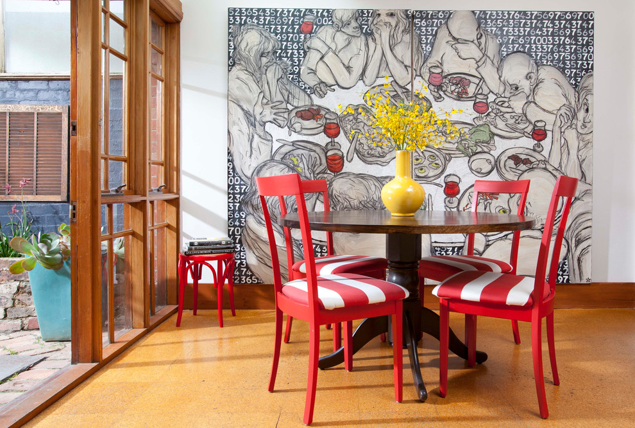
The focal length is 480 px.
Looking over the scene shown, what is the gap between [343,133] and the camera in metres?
3.83

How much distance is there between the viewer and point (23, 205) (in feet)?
11.7

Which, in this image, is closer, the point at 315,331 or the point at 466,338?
the point at 315,331

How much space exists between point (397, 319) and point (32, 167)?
295 centimetres

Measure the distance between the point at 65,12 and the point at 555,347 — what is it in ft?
11.4

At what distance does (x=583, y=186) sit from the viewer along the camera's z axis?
3842mm

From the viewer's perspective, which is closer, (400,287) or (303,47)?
(400,287)

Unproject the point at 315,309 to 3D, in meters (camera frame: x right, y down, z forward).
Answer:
(-0.01, 0.39, 1.95)

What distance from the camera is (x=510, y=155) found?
3.84m

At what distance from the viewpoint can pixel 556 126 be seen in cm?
383

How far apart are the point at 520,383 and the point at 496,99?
230 cm

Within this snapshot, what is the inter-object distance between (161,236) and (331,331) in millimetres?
1528

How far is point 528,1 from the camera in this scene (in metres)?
3.83

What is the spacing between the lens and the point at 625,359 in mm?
2736

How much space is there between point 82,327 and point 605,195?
3.87 m

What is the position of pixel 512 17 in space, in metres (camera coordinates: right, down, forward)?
(1.55, -1.55, 3.80)

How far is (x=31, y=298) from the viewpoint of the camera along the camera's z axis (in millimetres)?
3322

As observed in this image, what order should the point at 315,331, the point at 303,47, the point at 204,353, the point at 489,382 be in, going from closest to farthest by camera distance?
1. the point at 315,331
2. the point at 489,382
3. the point at 204,353
4. the point at 303,47

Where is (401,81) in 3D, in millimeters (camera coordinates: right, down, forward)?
(666, -1049, 3826)

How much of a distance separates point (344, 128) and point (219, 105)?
1.02 meters

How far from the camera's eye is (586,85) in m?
3.81

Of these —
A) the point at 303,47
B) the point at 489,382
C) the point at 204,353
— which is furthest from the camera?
the point at 303,47

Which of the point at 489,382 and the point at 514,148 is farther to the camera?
the point at 514,148
